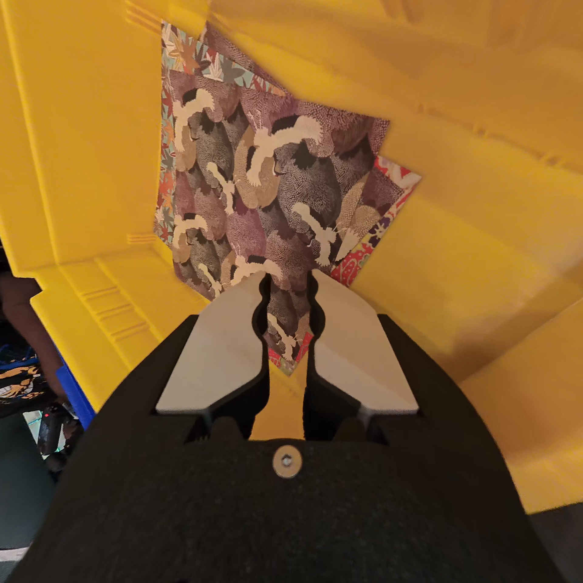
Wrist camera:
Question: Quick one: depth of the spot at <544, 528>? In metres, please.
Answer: That's 0.114 metres.

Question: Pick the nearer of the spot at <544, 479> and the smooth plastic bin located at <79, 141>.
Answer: Pretty sure it's the spot at <544, 479>.

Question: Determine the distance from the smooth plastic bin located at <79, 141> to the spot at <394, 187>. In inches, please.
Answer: My estimate is 8.1 inches.

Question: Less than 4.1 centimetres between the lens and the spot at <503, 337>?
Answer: no

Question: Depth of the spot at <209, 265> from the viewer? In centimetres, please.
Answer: About 20.5 centimetres.

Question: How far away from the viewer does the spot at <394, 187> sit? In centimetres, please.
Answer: Estimated at 11.0 centimetres.

